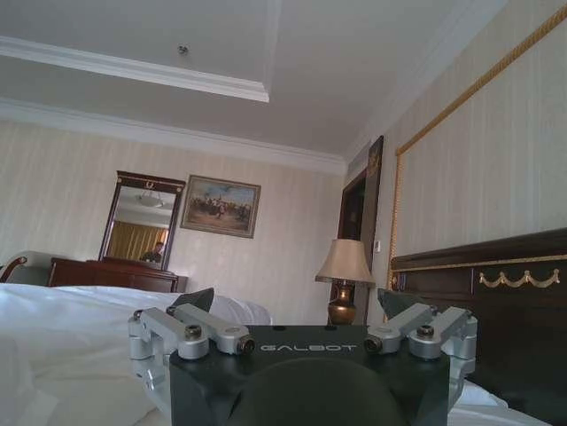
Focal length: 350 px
The 3D distance between the headboard at (496, 311) and the point at (481, 211) comes to 42 centimeters.
The range from the camera to the point at (314, 97) is 282 centimeters.
The headboard at (496, 311) is at a depth of 116 centimeters.
In the depth comparison of the point at (481, 211) and the point at (393, 202), the closer one is the point at (481, 211).
